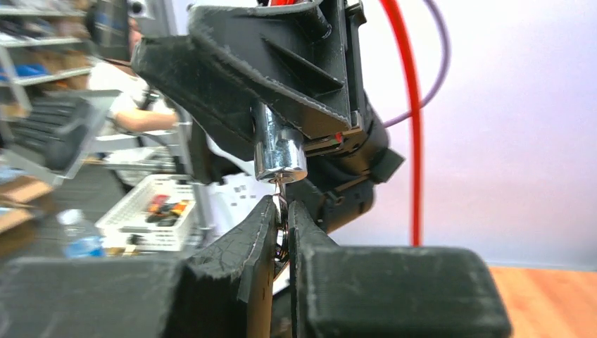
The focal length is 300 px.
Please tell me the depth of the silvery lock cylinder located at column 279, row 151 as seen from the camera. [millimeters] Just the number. 131
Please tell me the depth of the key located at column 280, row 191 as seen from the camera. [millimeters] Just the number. 141
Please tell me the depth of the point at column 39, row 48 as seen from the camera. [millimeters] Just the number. 3107
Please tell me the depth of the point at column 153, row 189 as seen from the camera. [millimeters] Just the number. 1022
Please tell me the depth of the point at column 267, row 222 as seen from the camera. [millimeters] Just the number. 106
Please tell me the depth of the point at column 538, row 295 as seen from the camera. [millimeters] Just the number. 621
